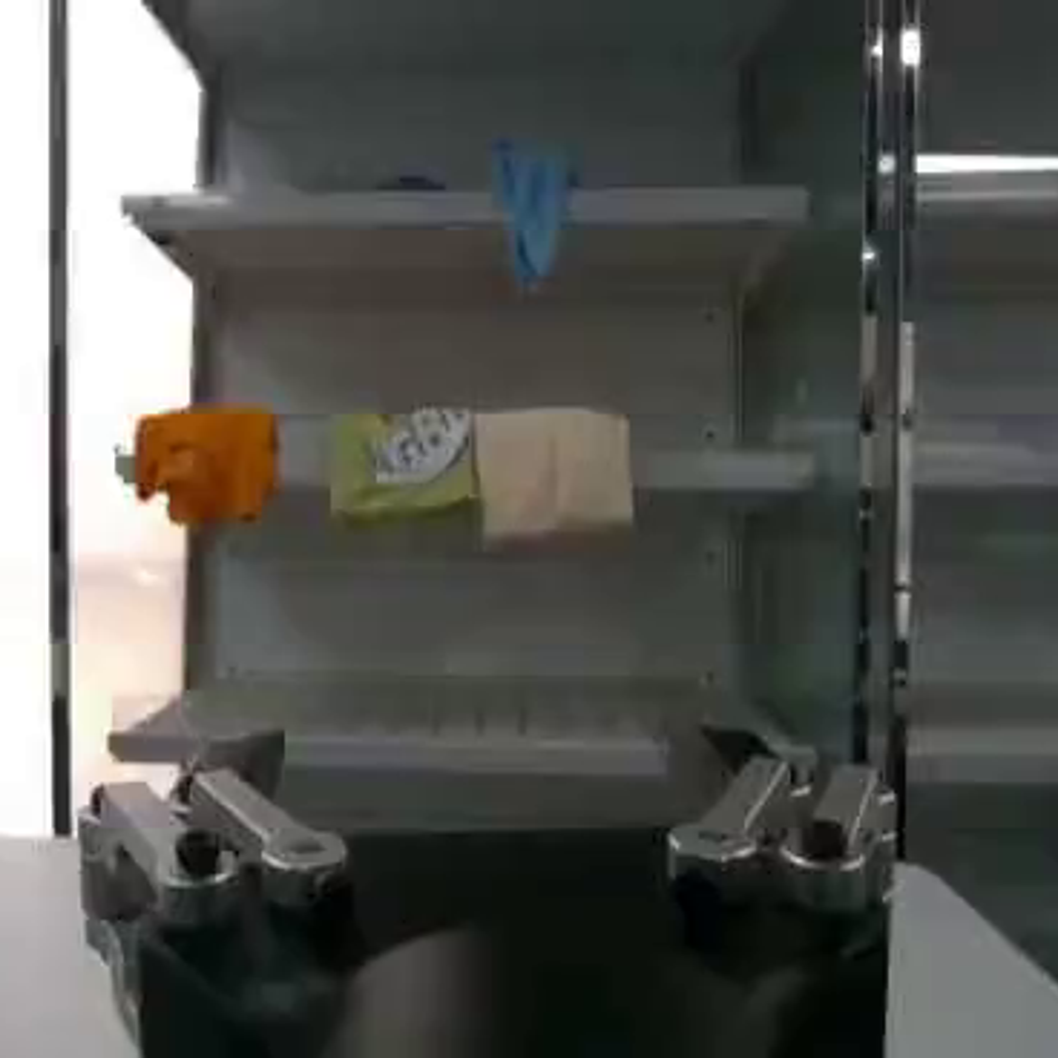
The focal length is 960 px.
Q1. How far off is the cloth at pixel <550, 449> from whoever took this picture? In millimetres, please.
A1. 1192

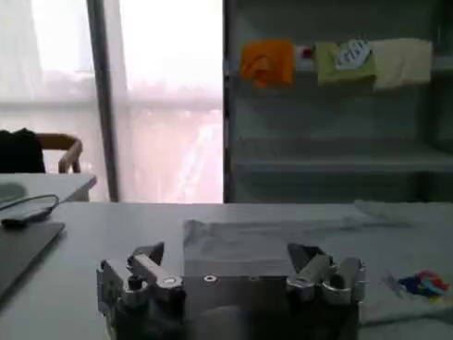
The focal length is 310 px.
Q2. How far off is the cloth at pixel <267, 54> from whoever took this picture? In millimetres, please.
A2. 1021

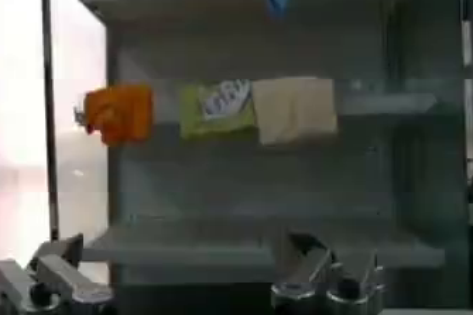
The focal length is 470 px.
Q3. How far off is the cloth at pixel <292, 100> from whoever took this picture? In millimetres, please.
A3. 1138

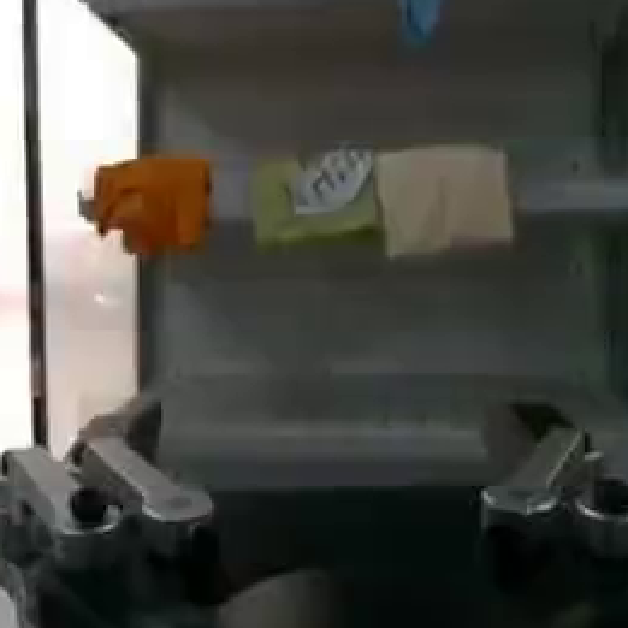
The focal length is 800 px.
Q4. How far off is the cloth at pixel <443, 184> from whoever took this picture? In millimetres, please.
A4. 1179

